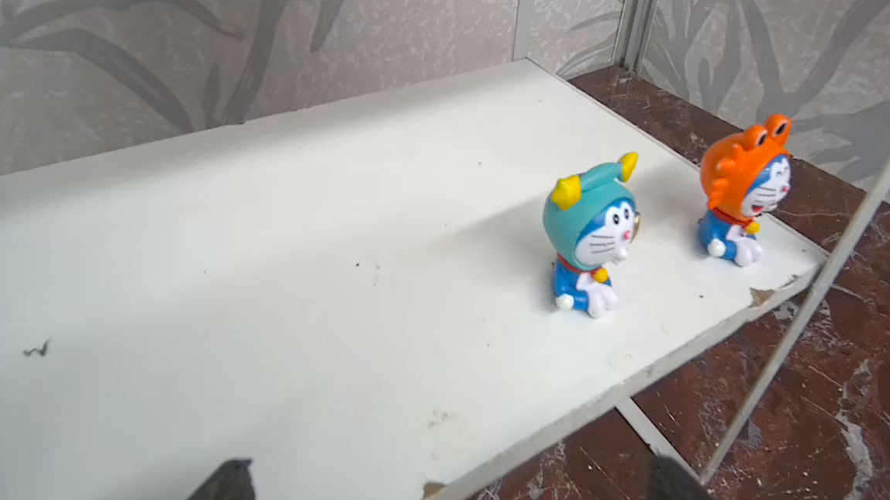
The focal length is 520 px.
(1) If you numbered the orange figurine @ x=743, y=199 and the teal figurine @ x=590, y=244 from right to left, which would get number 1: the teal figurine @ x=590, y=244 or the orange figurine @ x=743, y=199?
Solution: the orange figurine
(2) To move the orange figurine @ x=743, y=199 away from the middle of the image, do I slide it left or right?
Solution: right
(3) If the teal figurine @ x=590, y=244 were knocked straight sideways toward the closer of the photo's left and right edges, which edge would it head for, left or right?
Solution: right
